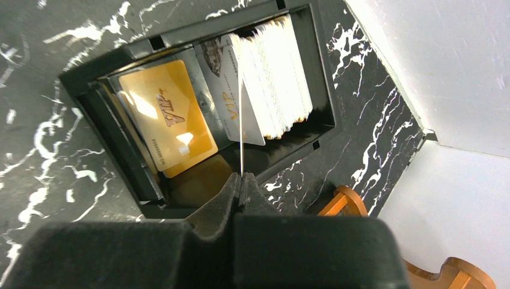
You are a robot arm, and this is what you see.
Give your best guess for how wide the yellow-orange credit card seen at (158, 93) is. Use inches. -> 2.1 in
Determine the length of the yellow-orange credit card seen at (158, 93). Use inches. -> 3.6 in
distance from the white credit card seen at (215, 52) to the yellow-orange credit card seen at (158, 93)? Use inches. -> 2.3 in
Estimate depth: the yellow-orange credit card seen at (158, 93). Use inches. -> 8.5 in
